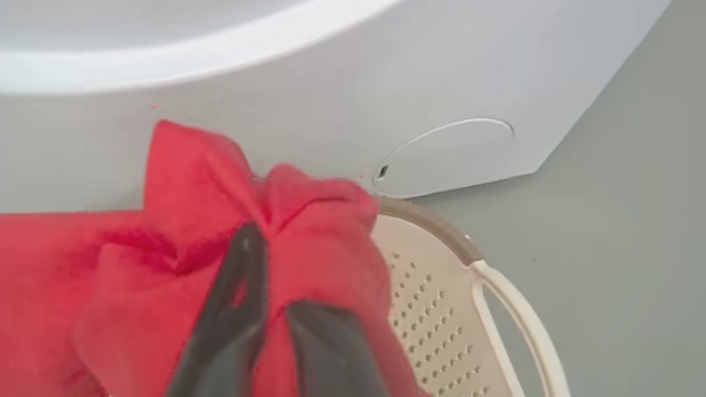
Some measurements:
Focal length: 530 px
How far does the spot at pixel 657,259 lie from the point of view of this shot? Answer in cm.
52 centimeters or so.

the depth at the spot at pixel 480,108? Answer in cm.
The depth is 38 centimeters.

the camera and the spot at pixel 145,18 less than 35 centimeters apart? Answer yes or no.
Yes

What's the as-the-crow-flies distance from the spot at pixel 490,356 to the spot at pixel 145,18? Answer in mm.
~269 millimeters

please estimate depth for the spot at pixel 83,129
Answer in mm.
About 282 millimeters from the camera.

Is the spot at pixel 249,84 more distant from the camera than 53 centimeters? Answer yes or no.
No

